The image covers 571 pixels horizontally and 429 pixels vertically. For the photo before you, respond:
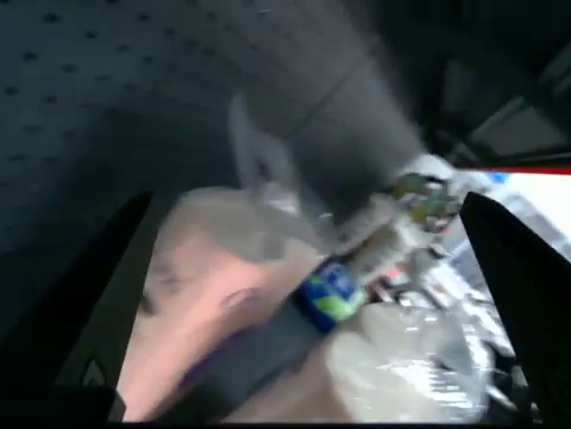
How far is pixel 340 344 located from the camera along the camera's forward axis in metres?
0.237

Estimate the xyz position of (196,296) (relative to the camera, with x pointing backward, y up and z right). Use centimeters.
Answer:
(-23.2, -4.9, -5.3)

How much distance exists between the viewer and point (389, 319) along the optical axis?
298 mm

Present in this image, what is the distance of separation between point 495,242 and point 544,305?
2.5cm

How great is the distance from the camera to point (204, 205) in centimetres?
23.5

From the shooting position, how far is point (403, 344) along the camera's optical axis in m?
0.282

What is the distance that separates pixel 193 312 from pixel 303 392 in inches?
3.16

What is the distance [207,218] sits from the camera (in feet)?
0.756

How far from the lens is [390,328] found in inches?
11.45

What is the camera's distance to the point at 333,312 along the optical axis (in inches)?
25.78

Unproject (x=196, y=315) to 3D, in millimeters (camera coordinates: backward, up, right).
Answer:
(-241, -62, -55)

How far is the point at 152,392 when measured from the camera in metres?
0.272

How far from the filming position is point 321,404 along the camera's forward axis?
21.1 cm

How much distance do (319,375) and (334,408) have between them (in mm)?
18

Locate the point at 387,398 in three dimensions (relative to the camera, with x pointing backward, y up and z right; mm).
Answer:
(-228, -108, 60)
